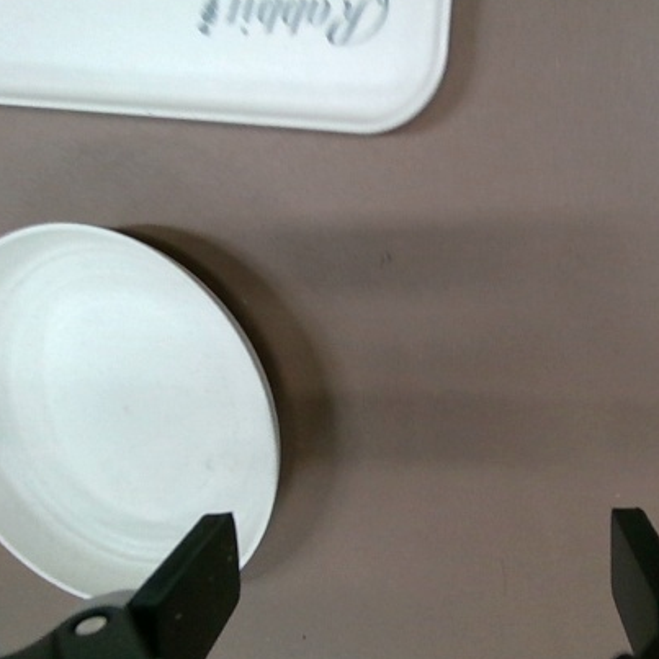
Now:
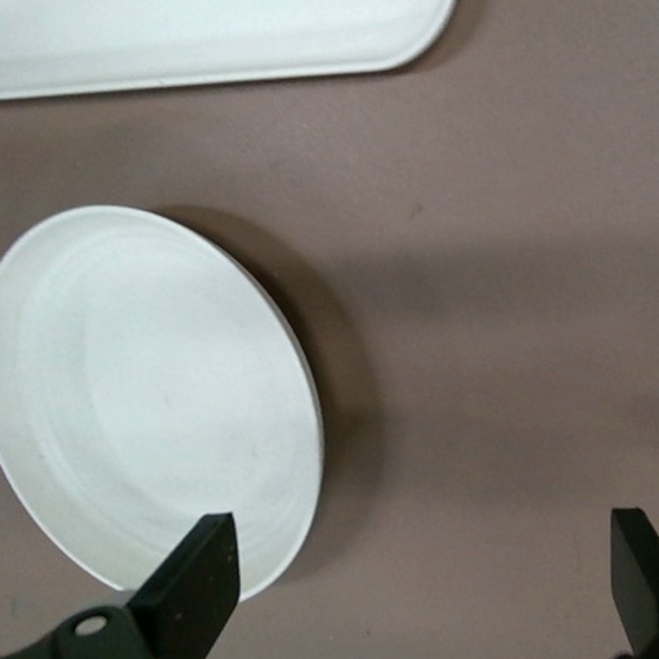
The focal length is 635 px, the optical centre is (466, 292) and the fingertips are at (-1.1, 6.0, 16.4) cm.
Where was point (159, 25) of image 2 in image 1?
[150, 54]
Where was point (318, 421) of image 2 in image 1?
[274, 436]
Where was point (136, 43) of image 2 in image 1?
[125, 68]
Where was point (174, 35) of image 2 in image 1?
[165, 66]
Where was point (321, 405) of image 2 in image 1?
[279, 422]
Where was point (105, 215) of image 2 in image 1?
[74, 234]
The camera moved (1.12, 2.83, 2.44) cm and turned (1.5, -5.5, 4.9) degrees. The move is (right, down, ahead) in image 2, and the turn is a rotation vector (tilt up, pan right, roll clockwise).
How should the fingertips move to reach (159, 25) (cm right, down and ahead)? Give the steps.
In image 1: (150, 54)
Lens distortion: small
Corrected for the turn = (150, 54) rotated by (-1.5, 5.5, -4.9) degrees = (208, 106)
Parallax in y = 106 - 25 = 81 px
Pixels from centre = 106 - 292 = -186 px
Depth = (focal length * move down - pixels from centre * move ahead) / parallax = (635 * 2.83 - (-186) * 2.44) / 81 = (1797.05 - (-453.84)) / 81 = 2250.89 / 81 = 27.8 cm
Right of the camera: about -13.6 cm
Down from the camera: about -11.8 cm
Offset = (right, down, depth) - fingertips = (-13.6, -11.8, 27.8) - (-1.1, 6.0, 16.4) = (-12.5, -17.8, 11.4) cm
If I closed now, would that point be between the fingertips? no
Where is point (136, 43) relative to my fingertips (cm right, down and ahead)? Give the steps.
In image 1: (125, 68)
Lens distortion: small
Corrected for the turn = (125, 68) rotated by (-1.5, 5.5, -4.9) degrees = (186, 122)
Parallax in y = 122 - 43 = 79 px
Pixels from centre = 122 - 292 = -170 px
Depth = (focal length * move down - pixels from centre * move ahead) / parallax = (635 * 2.83 - (-170) * 2.44) / 79 = (1797.05 - (-414.8)) / 79 = 2211.85 / 79 = 28.0 cm
Right of the camera: about -14.7 cm
Down from the camera: about -11.1 cm
Offset = (right, down, depth) - fingertips = (-14.7, -11.1, 28.0) - (-1.1, 6.0, 16.4) = (-13.6, -17.1, 11.6) cm
If I closed now, would that point be between the fingertips? no
